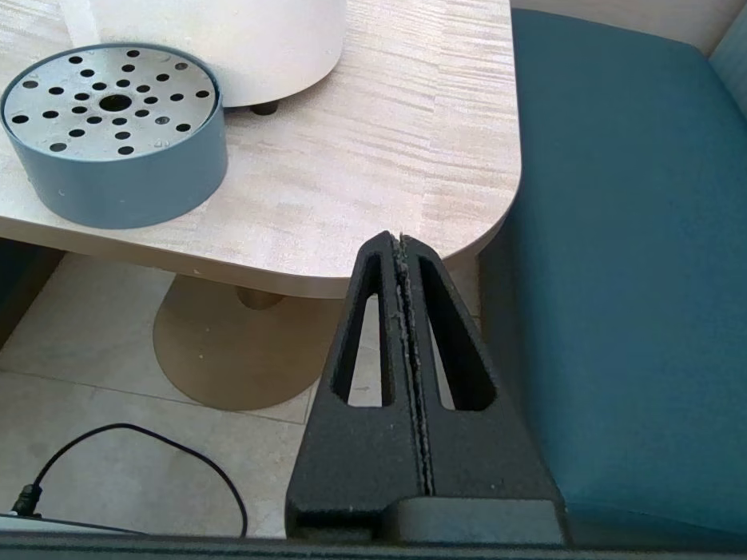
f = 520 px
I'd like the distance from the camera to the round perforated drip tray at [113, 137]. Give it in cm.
Approx. 28.0 centimetres.

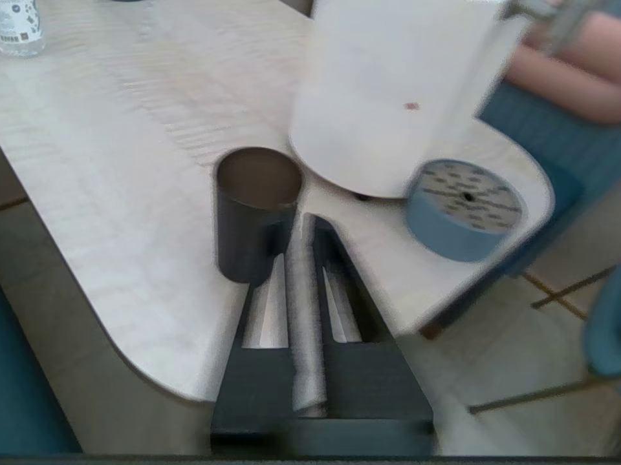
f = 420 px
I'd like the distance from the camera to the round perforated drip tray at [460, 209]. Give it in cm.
Approx. 46.0 centimetres.

